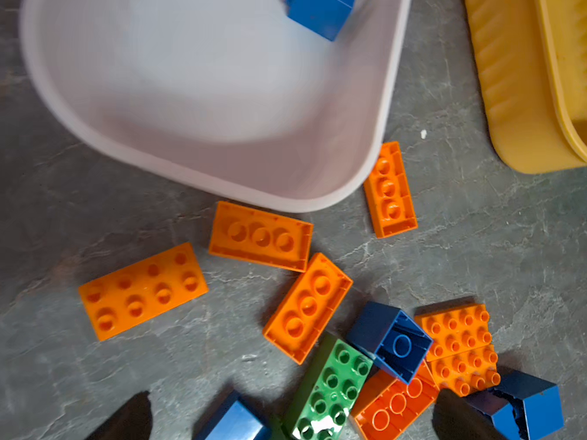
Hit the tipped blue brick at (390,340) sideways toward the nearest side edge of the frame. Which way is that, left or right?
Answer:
right
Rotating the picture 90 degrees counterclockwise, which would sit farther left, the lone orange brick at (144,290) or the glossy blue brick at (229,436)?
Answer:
the lone orange brick
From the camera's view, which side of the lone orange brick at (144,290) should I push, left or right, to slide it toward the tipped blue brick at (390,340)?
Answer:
left
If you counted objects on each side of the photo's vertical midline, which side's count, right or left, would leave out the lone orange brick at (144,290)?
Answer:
right
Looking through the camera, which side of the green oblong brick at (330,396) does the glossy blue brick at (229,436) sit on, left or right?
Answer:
left
